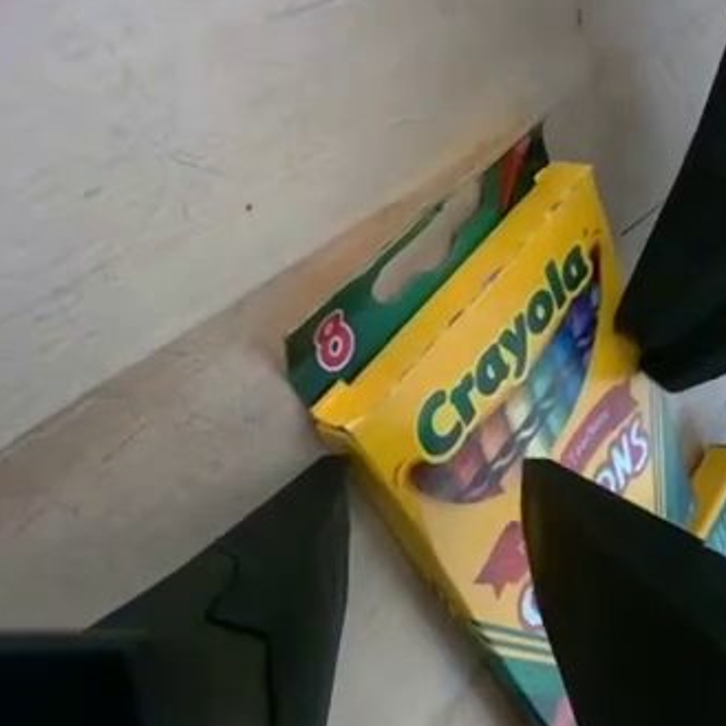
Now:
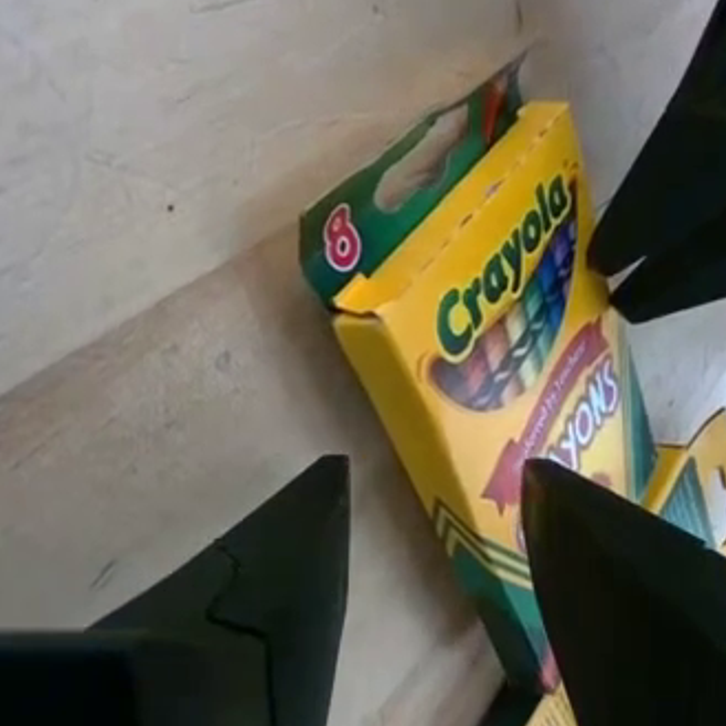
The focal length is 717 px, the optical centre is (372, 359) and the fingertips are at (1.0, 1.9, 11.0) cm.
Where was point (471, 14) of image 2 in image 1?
[532, 18]
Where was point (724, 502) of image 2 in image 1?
out of view
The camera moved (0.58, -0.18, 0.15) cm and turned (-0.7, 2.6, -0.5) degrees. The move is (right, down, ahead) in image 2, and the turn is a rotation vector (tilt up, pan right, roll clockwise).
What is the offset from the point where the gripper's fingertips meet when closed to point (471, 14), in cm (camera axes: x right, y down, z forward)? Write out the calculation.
Same point in image 1: (532, 18)
Lens distortion: small
With the camera's turn undone = (532, 18) rotated by (0.7, -2.6, 0.5) degrees = (502, 12)
Shift in x = 502 − 471 = 31 px
Pixels from centre = 502 − 372 = 130 px
Depth = (focal length × move right − pixels from centre × move ahead) ÷ shift = (717 × 0.58 − 130 × 0.15) ÷ 31 = (415.86 − 19.5) ÷ 31 = 396.36 ÷ 31 = 12.8 cm
Right of the camera = (x − centre x) × depth ÷ focal length = (471 − 372) × 12.8 ÷ 717 = 1.8 cm
Down from the camera = (y − centre y) × depth ÷ focal length = (14 − 359) × 12.8 ÷ 717 = -6.2 cm
From the fingertips = (right, down, depth) − fingertips = (1.8, -6.2, 12.8) − (1.0, 1.9, 11.0) = (0.8, -8.1, 1.8) cm
Is that point where the fingertips would close? no
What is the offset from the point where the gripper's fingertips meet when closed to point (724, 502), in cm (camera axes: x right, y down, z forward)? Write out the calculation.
Same point in image 1: out of view, so can't triangulate
Depth by eye ≈ 21.6 cm
Right of the camera = (x − centre x) × depth ÷ focal length = (724 − 372) × 21.6 ÷ 717 = 10.6 cm
Down from the camera = (y − centre y) × depth ÷ focal length = (502 − 359) × 21.6 ÷ 717 = 4.3 cm
From the fingertips = (right, down, depth) − fingertips = (10.6, 4.3, 21.6) − (1.0, 1.9, 11.0) = (9.6, 2.4, 10.6) cm
Is that point where the fingertips would close? no
